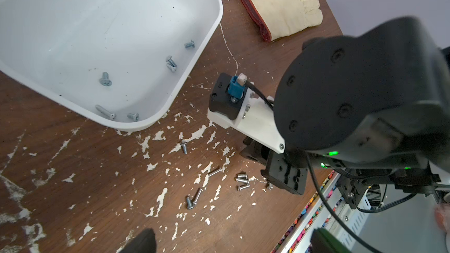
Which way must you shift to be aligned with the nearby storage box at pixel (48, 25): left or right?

left

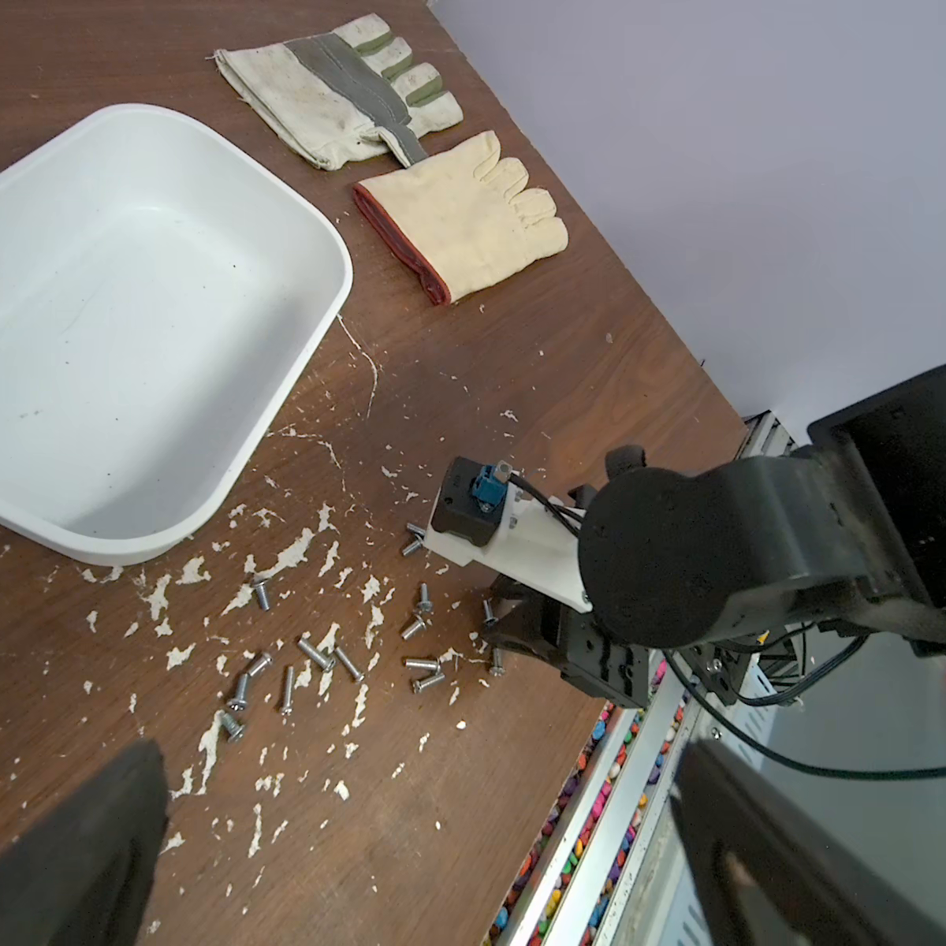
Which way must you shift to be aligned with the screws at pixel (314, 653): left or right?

left

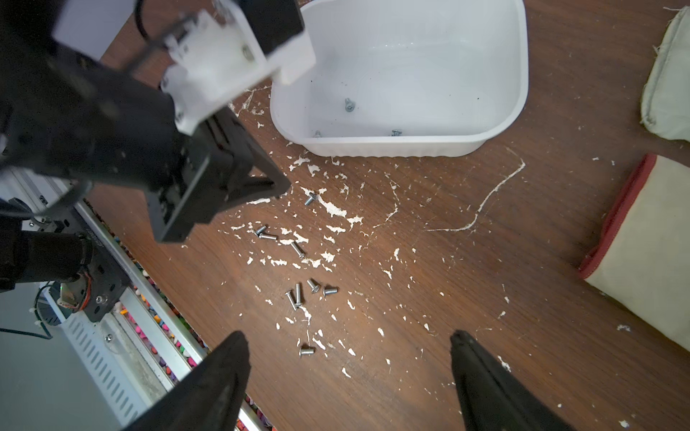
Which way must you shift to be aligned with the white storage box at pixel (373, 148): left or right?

right

